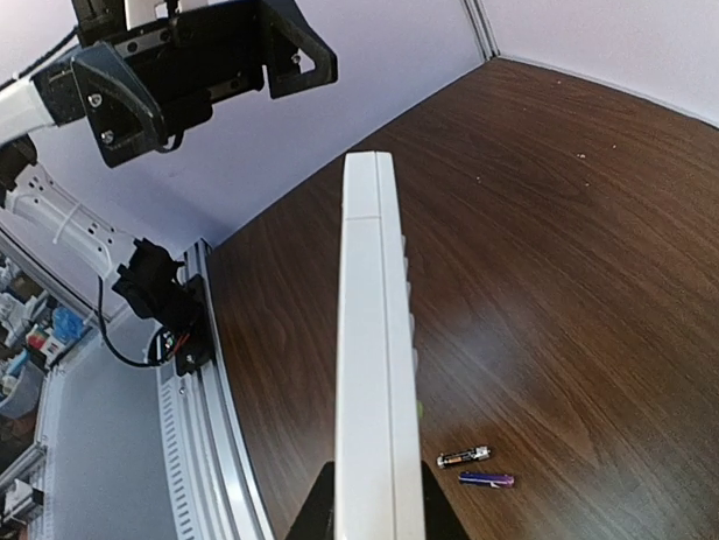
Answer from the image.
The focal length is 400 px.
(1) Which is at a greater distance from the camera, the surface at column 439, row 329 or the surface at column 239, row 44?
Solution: the surface at column 439, row 329
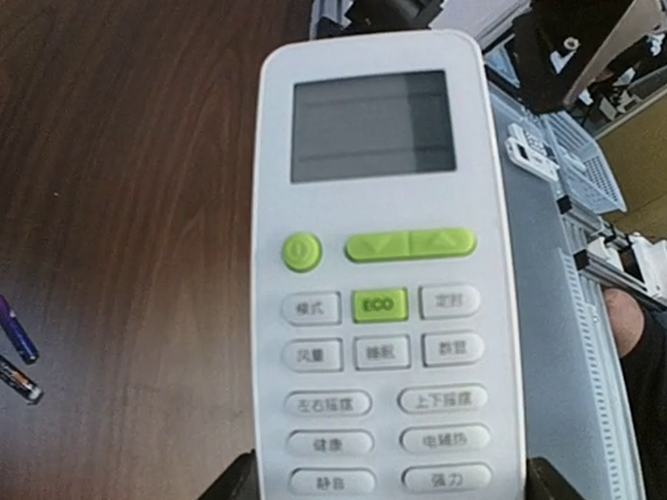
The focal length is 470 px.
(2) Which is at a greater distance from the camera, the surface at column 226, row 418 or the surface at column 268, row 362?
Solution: the surface at column 226, row 418
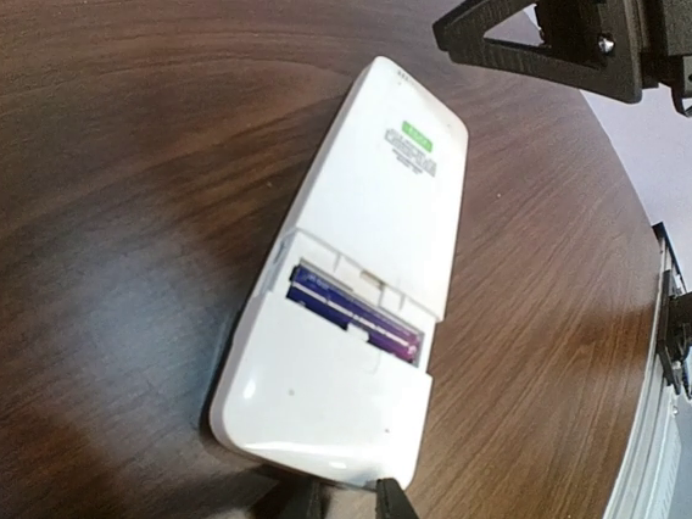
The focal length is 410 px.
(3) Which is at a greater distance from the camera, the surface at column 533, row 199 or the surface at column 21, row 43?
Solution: the surface at column 533, row 199
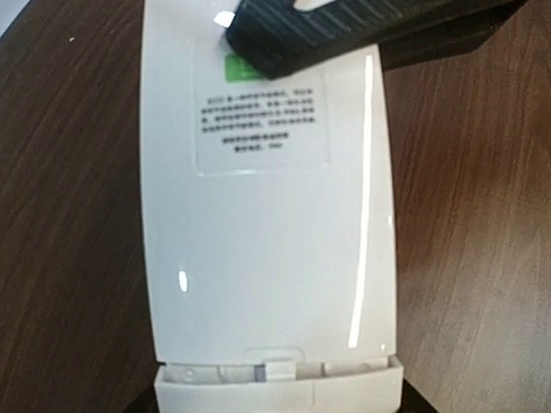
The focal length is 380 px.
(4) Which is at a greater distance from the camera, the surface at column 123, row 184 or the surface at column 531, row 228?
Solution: the surface at column 123, row 184
